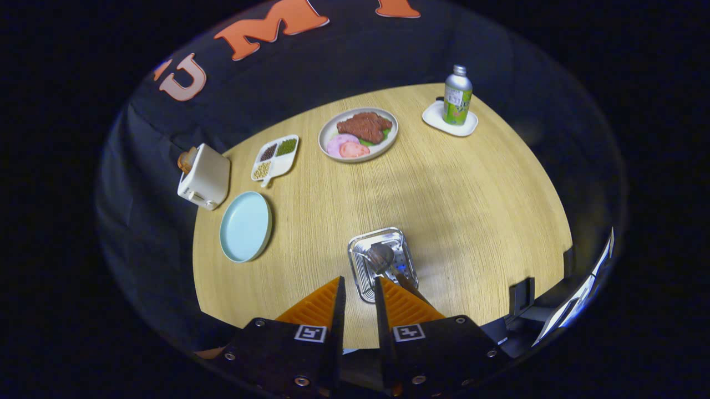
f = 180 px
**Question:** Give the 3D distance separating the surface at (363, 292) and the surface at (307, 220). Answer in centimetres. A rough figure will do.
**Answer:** Approx. 20 cm

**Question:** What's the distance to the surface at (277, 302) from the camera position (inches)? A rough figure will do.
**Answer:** Approx. 12 in

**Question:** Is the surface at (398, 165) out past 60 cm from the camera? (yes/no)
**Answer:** No

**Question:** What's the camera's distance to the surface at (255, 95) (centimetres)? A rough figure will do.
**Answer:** Approx. 50 cm

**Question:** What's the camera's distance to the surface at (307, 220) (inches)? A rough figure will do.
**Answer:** Approx. 15 in

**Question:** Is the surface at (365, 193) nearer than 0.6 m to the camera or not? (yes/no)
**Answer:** Yes

